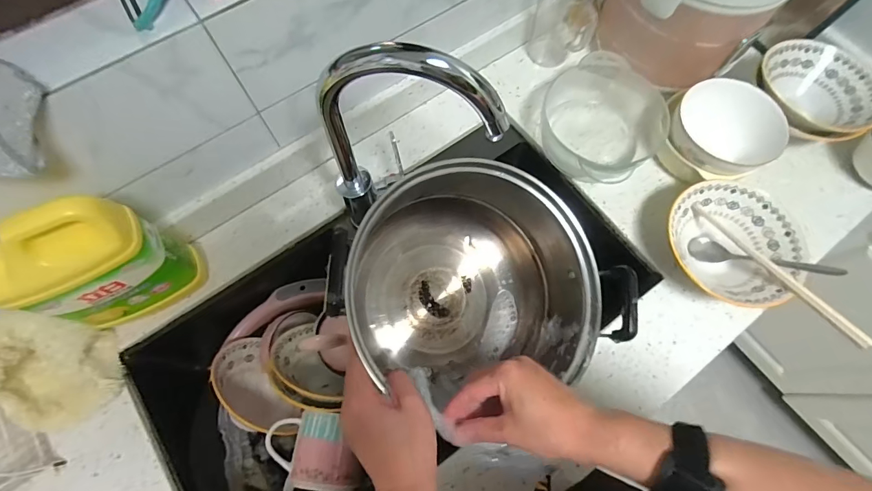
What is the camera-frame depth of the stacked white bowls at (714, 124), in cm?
60.8
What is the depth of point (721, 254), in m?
0.543
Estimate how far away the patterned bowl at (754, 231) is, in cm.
56.7
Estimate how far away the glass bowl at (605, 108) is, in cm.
63.8
